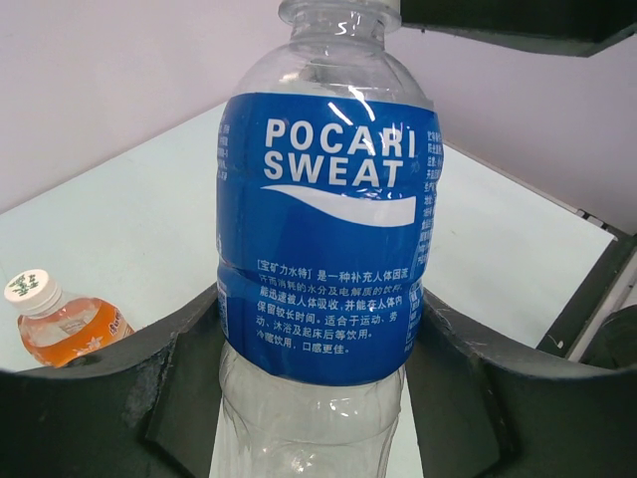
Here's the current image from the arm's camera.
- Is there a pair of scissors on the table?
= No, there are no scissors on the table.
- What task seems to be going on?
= The gripper seems to be grasping a bottle to pick it up or move it.
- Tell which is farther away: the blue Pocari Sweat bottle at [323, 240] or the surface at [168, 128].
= surface at [168, 128]
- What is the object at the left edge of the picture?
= It is a clear plastic bottle with a white cap and an orange label.
